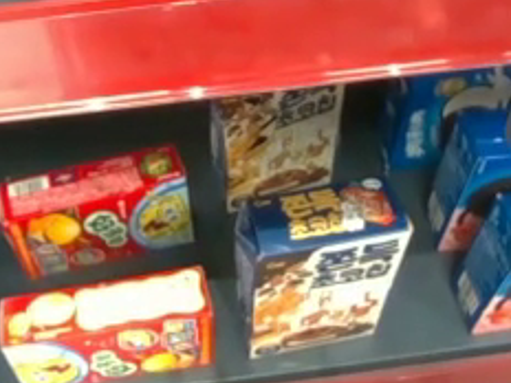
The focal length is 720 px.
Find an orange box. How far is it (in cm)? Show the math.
Location: (91, 335)
Endpoints: (4, 349), (212, 314)
Size in pixels = √((212 - 4)² + (349 - 314)²) = 211 px
Actual size ≈ 15.4 cm
Distance from the camera = focal length · actual size / size in pixels = 720 · 15.4 / 211 = 52.5 cm
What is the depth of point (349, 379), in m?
0.58
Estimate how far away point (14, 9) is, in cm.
24.3
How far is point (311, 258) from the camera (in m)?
0.49
